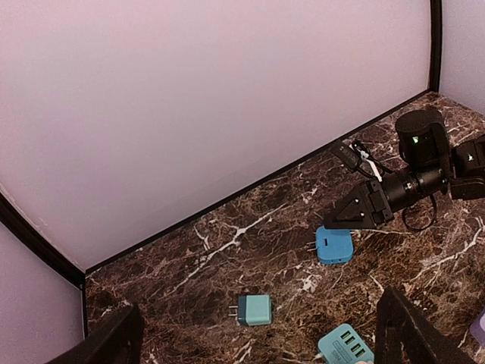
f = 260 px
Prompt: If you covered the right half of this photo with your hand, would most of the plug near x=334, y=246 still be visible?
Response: No.

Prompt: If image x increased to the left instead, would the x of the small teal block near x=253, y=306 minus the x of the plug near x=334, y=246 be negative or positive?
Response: Positive.

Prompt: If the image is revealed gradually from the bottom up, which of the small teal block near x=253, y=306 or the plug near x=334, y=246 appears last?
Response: The plug.

